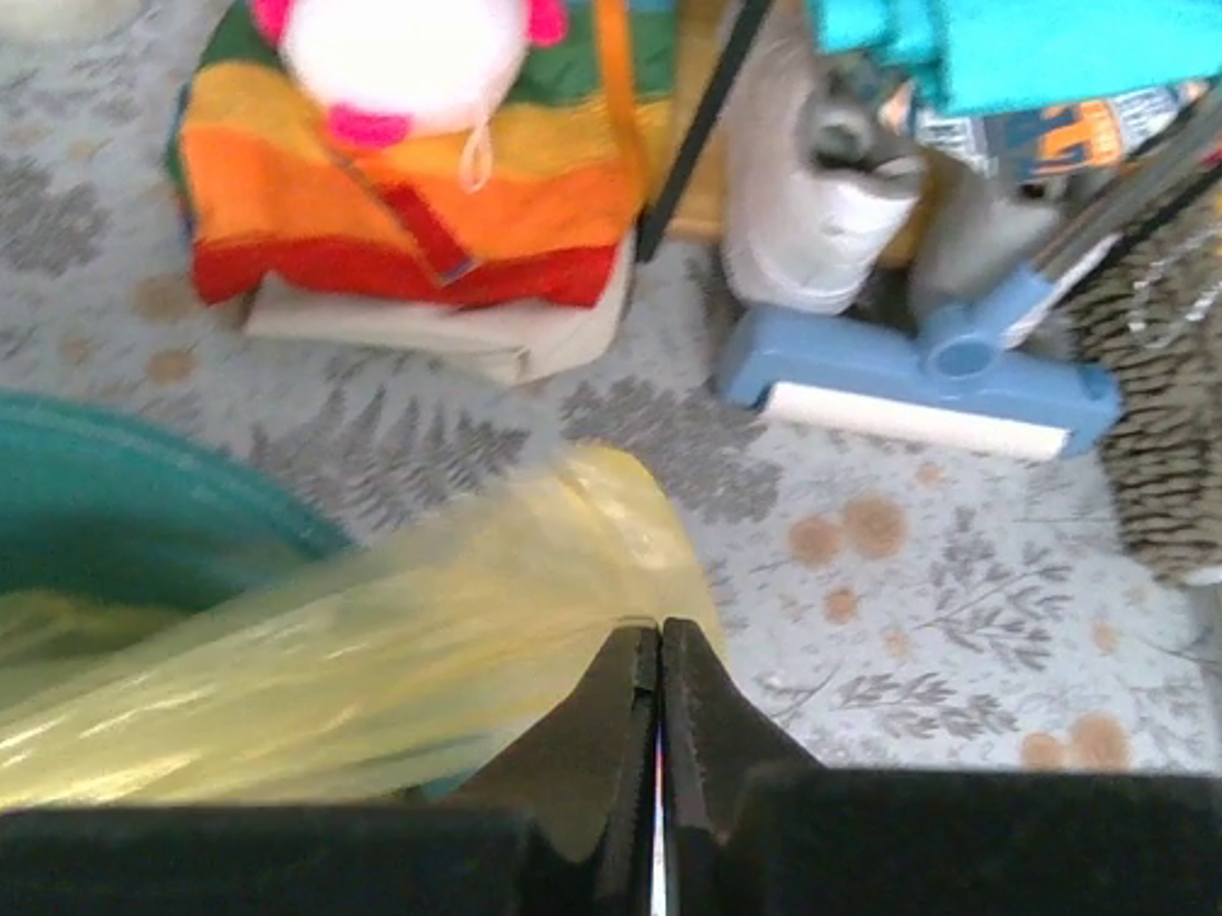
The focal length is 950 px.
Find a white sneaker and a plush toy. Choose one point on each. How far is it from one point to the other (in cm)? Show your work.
White sneaker: at (824, 188), depth ≈ 44.1 cm
Plush toy: at (404, 25), depth ≈ 44.7 cm
Gap across the image ≈ 21.5 cm
Depth gap = 44.7 - 44.1 = 0.6 cm
Distance = √(gap across the image² + depth gap²) = √(21.5² + 0.6²) = 21.5 cm
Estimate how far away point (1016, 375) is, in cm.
52.1
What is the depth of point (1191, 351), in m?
0.56
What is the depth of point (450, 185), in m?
0.48
